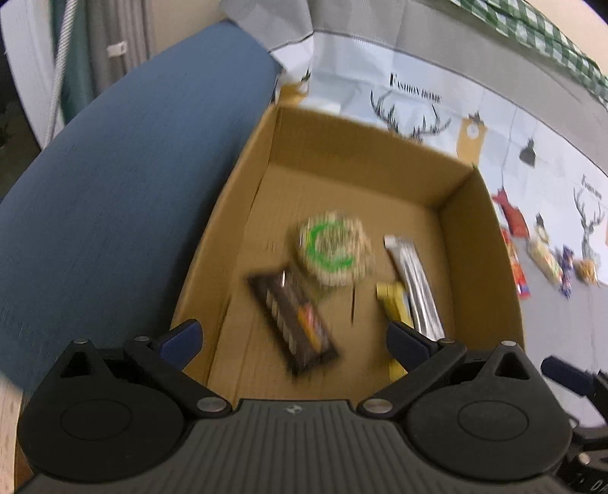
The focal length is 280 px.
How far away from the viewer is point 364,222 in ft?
1.154

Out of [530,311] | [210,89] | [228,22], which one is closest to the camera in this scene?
[210,89]

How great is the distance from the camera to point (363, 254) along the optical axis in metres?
0.296

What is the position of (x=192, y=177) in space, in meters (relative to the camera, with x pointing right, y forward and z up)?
(-0.089, 0.226, 0.065)

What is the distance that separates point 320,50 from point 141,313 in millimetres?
524

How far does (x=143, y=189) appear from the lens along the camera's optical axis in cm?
18.8

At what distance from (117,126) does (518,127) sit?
722 mm

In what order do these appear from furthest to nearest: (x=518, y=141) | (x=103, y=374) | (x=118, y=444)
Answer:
(x=518, y=141)
(x=103, y=374)
(x=118, y=444)

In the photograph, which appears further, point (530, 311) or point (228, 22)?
point (228, 22)

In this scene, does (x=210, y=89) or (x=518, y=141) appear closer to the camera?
(x=210, y=89)

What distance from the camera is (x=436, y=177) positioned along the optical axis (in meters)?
0.333

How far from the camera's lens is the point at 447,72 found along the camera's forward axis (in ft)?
1.403

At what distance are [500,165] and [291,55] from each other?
489mm

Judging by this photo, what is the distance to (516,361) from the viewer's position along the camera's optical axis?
66 millimetres

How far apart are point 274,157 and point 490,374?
13.79 inches

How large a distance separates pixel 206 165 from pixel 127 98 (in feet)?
0.389

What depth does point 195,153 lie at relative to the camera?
233mm

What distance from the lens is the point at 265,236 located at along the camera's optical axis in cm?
31.5

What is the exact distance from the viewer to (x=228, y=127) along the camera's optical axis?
277 millimetres

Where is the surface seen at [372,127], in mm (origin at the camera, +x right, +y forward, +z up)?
(90, 300, 148)

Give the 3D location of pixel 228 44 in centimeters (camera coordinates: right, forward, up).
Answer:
(-10.1, 33.2, 31.5)

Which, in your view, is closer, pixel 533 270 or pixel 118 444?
pixel 118 444

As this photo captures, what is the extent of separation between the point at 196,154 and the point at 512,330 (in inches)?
13.26
